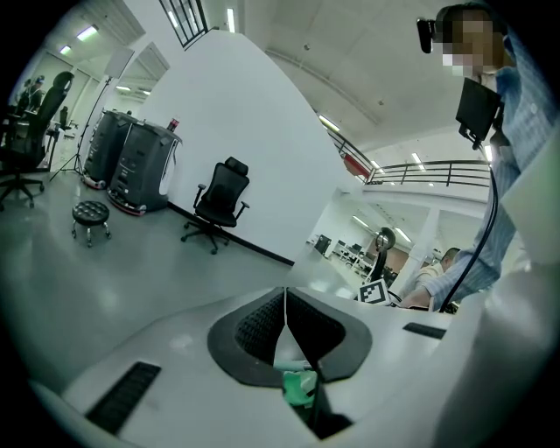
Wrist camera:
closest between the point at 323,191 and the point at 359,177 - The point at 323,191.
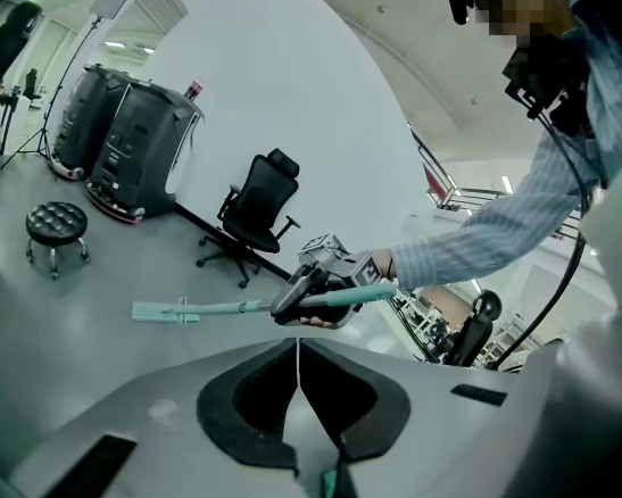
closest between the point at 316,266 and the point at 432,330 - The point at 316,266.
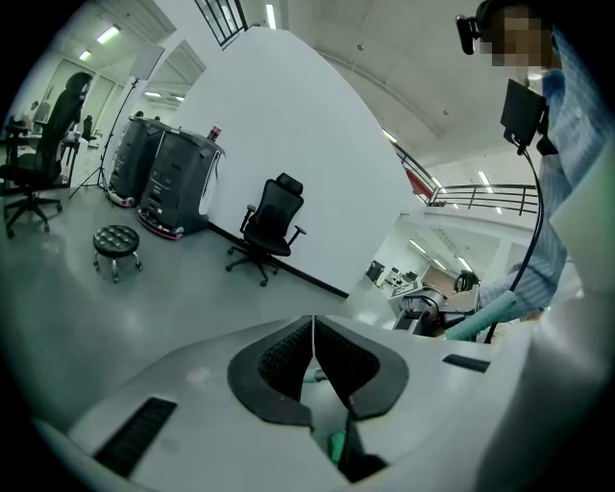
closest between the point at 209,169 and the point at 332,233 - The point at 209,169.
